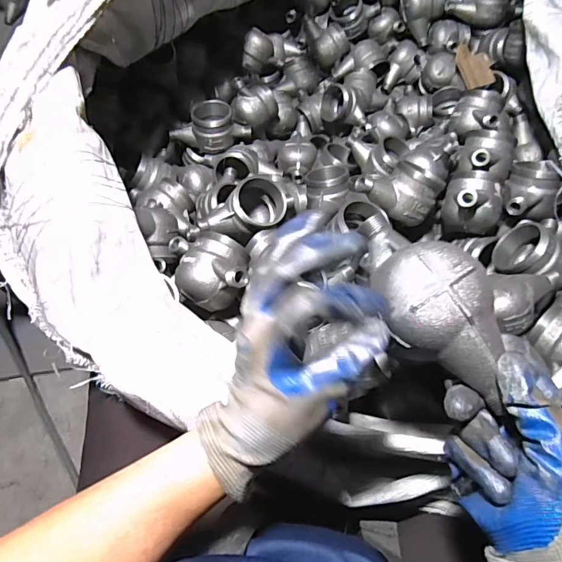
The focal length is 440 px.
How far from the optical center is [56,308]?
0.460m

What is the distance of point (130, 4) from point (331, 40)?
0.520m

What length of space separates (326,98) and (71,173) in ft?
2.143

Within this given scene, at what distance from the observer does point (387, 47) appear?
1.025 m

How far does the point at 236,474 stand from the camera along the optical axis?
0.269 metres

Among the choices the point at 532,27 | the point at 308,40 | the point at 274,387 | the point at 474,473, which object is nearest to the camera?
the point at 274,387

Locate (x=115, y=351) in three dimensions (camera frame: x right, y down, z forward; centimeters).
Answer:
(-16.0, 6.8, 42.9)

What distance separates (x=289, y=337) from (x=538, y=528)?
0.594 feet

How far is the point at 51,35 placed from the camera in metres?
0.518

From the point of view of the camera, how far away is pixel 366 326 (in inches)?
10.61

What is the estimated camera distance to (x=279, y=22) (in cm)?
107.3

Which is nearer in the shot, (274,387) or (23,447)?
(274,387)

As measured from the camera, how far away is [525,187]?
0.666 metres

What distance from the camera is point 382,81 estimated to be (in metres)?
1.036

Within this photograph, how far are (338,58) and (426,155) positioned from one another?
0.456 metres

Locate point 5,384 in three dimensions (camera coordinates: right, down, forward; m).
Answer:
(-0.603, 0.227, 0.968)

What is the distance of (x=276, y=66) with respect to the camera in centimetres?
102.9

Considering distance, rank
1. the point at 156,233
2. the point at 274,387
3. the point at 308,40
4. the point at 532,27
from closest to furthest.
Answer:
the point at 274,387 < the point at 156,233 < the point at 532,27 < the point at 308,40

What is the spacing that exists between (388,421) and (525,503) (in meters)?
0.208

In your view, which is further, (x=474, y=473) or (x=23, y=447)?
(x=23, y=447)

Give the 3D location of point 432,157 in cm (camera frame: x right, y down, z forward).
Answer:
(23.6, -19.3, 69.3)

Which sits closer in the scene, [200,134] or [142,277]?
[142,277]

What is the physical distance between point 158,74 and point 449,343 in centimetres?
79.5
